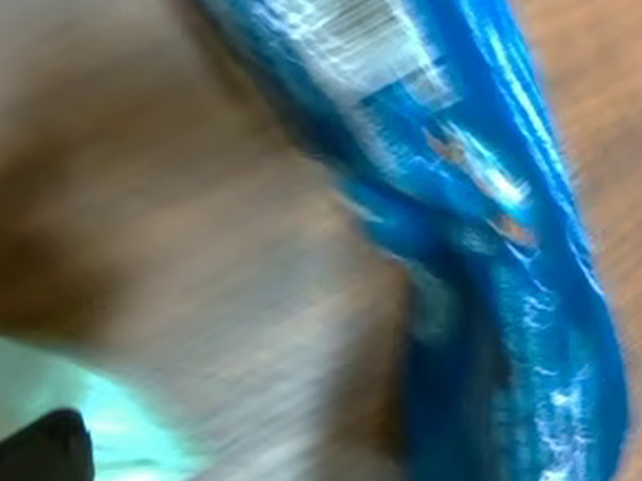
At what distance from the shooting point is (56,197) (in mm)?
132

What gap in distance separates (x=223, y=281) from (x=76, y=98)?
4.3 centimetres

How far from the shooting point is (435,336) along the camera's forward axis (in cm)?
14.4

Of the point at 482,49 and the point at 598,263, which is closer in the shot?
the point at 482,49

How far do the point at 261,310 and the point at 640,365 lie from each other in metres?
0.096

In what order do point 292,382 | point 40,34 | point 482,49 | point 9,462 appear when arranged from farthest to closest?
point 292,382
point 40,34
point 482,49
point 9,462

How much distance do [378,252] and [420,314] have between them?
1.6 centimetres

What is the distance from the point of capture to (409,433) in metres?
0.157

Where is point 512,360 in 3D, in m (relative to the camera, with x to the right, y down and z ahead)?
(0.031, 0.019, 0.114)

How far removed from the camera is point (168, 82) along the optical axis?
0.428ft

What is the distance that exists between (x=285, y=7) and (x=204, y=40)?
3.1 centimetres

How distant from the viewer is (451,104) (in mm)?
105

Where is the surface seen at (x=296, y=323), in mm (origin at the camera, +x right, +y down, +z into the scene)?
(-5, 17, 148)

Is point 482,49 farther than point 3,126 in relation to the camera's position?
No

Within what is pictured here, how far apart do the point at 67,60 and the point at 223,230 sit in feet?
0.133

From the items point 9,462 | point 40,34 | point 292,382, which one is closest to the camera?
point 9,462

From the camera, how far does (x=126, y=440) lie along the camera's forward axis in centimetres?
14.6

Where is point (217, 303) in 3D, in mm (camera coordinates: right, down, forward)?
(-20, 12, 144)

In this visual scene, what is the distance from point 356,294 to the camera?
0.150 m

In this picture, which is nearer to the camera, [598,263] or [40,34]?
[40,34]

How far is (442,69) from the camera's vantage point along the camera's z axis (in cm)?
10.4

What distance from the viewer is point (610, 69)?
5.86 inches
